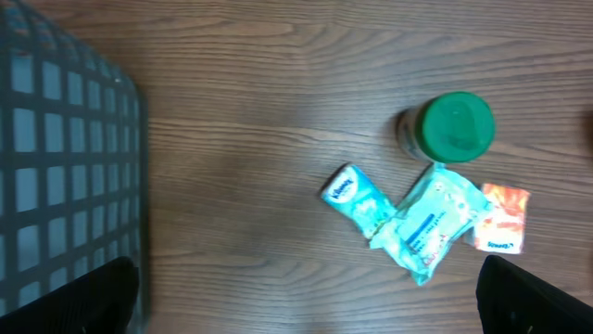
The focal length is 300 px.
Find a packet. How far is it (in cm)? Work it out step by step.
Position in the image: (350, 193)
Endpoints: (334, 177), (382, 225)
Size in the image = √((382 - 334)² + (225 - 177)²) = 68 px
Real size ≈ 7.4 cm
Distance from the camera = focal length × real size / size in the image = 300 × 7.4 / 68 = 32.6 cm
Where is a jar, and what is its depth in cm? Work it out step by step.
Position in the image: (446, 128)
Endpoints: (397, 127), (495, 127)
Size in the image = 495 - 397 = 98 px
Real size ≈ 9.2 cm
Distance from the camera = focal length × real size / size in the image = 300 × 9.2 / 98 = 28.2 cm
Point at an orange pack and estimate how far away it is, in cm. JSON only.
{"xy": [497, 235], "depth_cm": 32.7}
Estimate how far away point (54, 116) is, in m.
0.20
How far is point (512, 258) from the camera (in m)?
0.36
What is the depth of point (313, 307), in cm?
37.2
